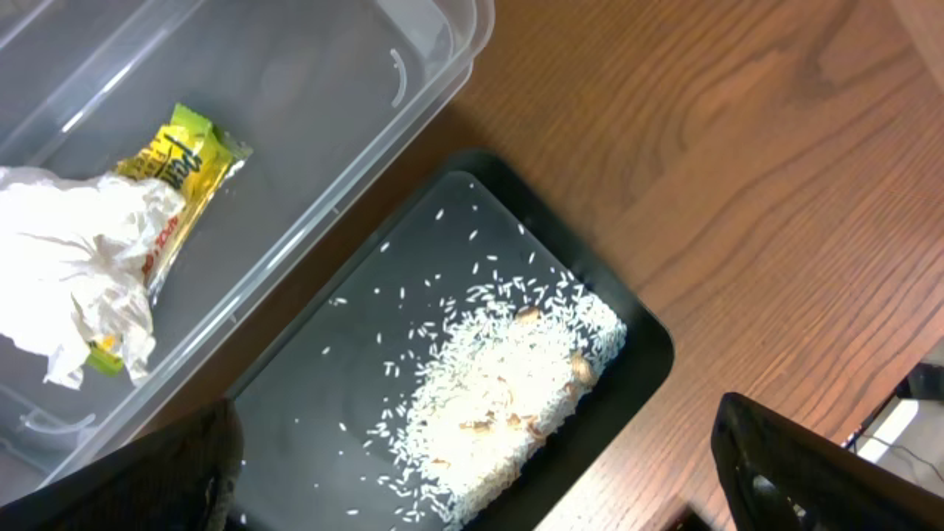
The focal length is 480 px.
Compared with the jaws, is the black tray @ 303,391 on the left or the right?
Left
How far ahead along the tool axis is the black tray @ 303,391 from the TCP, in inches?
6.1 in
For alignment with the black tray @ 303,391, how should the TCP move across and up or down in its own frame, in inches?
Left: 3.9 in; down: 4.6 in
